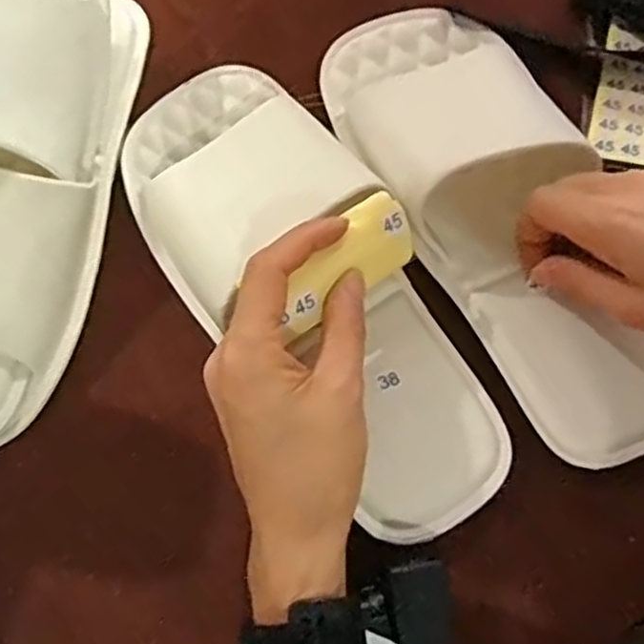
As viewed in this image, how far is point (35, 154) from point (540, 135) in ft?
0.82

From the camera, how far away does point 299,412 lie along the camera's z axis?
29.4cm

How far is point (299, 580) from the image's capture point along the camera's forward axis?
0.944ft

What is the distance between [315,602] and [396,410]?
105 millimetres

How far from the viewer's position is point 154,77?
0.43 meters

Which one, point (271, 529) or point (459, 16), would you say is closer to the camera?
point (271, 529)

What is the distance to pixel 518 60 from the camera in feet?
1.37

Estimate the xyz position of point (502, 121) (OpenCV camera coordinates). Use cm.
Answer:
(9.4, -10.4, 38.6)

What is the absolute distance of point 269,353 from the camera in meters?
0.29

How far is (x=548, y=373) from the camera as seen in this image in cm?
36.9

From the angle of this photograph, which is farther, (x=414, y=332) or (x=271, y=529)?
(x=414, y=332)

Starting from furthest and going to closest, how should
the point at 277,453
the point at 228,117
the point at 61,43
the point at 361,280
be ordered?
the point at 228,117 → the point at 61,43 → the point at 361,280 → the point at 277,453

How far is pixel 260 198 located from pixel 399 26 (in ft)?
0.47

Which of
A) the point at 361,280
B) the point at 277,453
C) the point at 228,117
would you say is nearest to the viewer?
the point at 277,453

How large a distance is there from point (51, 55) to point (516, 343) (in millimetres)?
268

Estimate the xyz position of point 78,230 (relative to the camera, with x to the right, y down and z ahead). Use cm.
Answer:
(-12.6, -4.7, 38.5)

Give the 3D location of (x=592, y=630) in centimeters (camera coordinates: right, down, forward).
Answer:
(17.2, 19.6, 46.7)

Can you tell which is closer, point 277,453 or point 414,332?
point 277,453

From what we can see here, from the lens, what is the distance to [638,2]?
0.43m

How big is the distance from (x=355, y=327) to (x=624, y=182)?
0.14m

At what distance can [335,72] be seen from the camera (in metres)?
0.42

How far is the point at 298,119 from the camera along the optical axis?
39.5 cm

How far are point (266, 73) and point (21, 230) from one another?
0.529 feet
